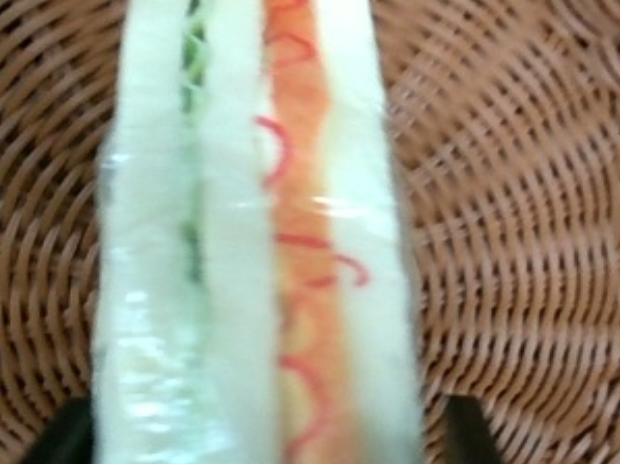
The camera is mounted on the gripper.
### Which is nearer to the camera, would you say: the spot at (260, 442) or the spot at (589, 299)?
spot at (260, 442)

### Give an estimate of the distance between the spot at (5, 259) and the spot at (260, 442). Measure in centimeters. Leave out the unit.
11.2

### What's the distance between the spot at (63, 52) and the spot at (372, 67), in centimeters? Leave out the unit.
8.4

